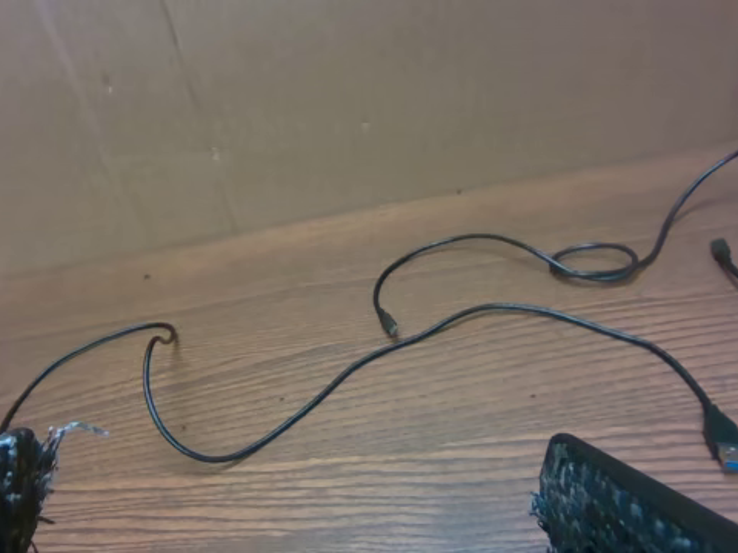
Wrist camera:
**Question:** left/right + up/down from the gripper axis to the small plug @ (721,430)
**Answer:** Right by 10.0 inches, down by 5.5 inches.

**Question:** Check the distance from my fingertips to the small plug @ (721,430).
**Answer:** 13.1 inches.

